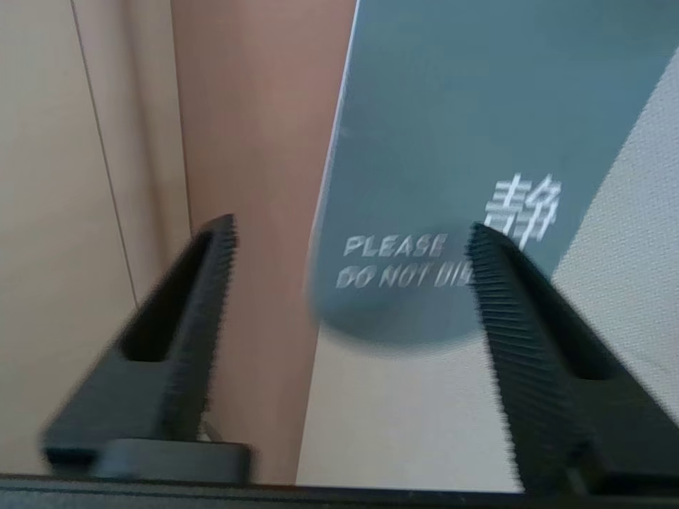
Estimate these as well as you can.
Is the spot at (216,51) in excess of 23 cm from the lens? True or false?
true
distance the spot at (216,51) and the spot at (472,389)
about 39.1 cm
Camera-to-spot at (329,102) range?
about 35.4 cm
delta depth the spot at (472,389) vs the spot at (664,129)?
about 11.4 cm
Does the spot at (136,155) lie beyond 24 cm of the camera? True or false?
true
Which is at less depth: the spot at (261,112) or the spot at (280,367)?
the spot at (261,112)
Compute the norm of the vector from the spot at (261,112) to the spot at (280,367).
about 32.5 cm
